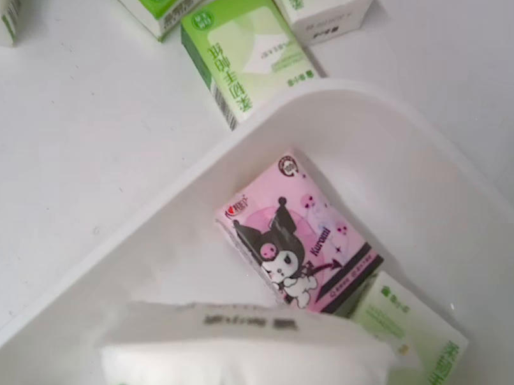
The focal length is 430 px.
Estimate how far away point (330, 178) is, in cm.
24.0
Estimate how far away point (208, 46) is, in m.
0.237
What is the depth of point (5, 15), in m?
0.241
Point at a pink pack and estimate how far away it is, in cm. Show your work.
Position in the image: (280, 218)
Endpoints: (253, 181), (350, 298)
Size in the image = sqrt((350 - 253)**2 + (298 - 181)**2) = 152 px
Actual size ~ 7.0 cm
Depth = focal length * actual size / size in the image = 430 * 7.0 / 152 = 19.8 cm
